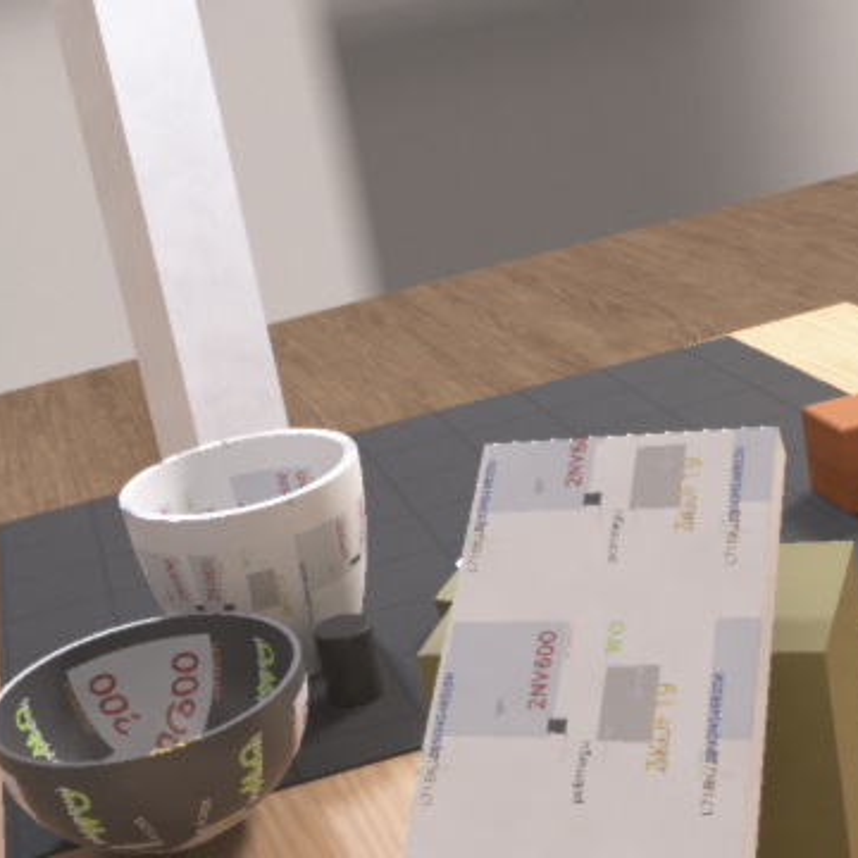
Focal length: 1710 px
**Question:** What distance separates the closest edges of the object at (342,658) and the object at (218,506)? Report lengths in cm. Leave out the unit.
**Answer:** 0.9

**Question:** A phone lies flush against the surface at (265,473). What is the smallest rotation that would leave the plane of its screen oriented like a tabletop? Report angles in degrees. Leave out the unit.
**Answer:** 85

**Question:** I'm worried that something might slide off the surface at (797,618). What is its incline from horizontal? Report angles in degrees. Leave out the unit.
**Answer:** 0

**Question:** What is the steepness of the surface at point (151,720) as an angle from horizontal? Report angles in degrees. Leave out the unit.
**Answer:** 51

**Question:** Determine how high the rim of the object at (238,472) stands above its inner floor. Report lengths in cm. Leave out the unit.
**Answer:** 7.5

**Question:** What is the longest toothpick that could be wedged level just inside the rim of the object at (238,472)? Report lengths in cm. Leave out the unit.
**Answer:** 8.6

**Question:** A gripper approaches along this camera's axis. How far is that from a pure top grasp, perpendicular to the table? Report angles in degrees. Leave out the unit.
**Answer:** 72

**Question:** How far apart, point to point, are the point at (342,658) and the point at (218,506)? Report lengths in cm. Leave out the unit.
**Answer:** 11.6

